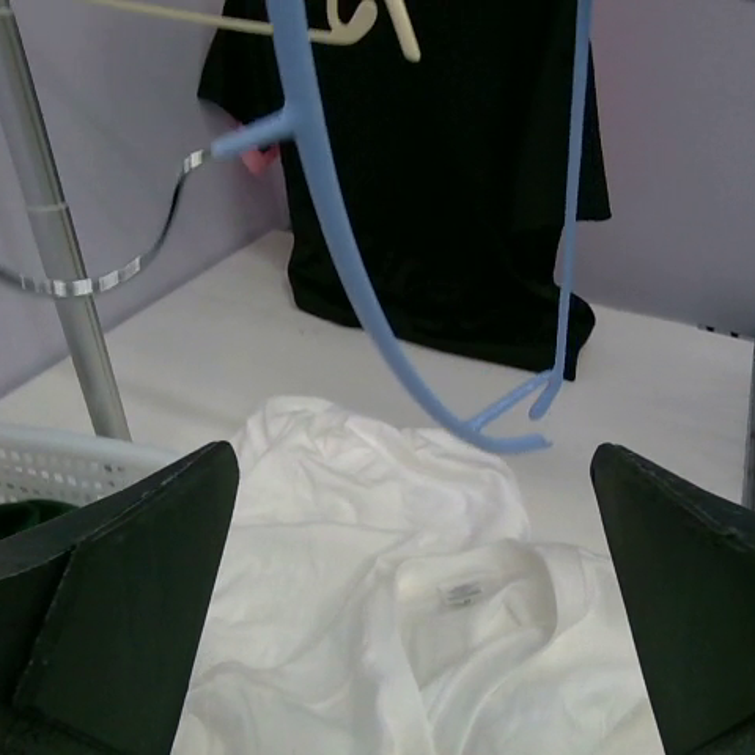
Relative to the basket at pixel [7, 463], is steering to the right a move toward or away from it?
away from
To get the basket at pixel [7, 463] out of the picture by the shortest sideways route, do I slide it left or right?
left
